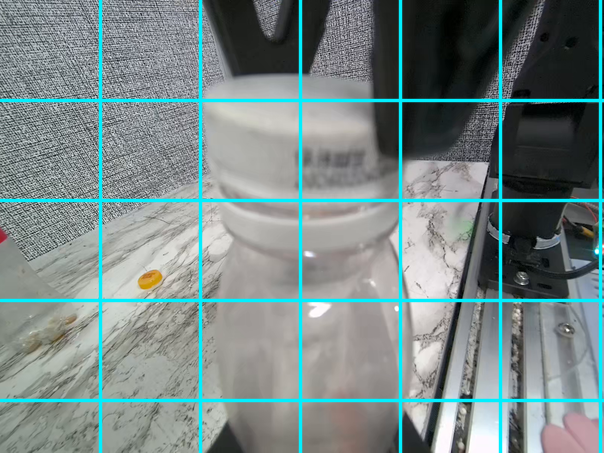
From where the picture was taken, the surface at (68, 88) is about 554 mm away.
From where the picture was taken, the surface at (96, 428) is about 219 mm away.
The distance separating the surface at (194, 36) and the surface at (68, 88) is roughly 343 mm.
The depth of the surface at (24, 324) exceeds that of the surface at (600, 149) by 115 mm.
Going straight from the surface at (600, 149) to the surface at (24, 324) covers 581 mm.
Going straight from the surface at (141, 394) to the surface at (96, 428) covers 35 mm.
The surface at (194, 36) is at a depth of 730 mm.
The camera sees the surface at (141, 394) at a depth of 236 mm.
